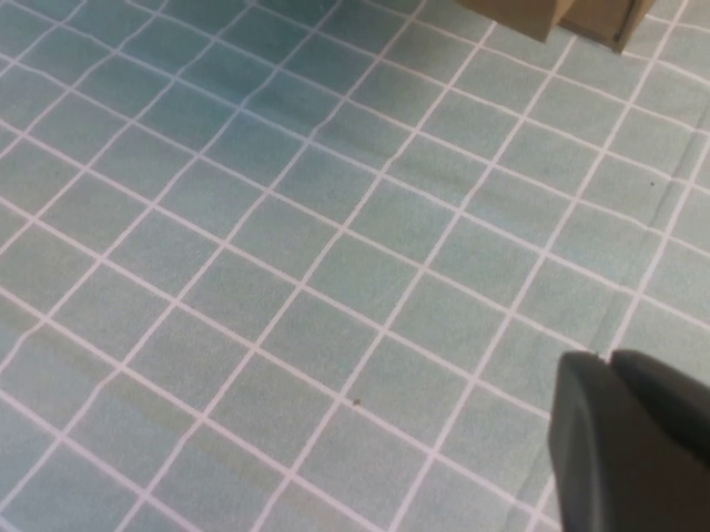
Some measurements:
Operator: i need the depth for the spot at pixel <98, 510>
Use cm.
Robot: 29.4 cm
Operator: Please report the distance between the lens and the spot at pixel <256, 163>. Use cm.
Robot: 38.9 cm
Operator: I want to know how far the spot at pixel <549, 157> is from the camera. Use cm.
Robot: 38.7 cm
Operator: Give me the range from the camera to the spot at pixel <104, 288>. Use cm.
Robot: 34.9 cm
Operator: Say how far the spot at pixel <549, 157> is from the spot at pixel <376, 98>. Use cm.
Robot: 11.0 cm
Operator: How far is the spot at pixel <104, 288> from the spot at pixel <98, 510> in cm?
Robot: 11.2 cm
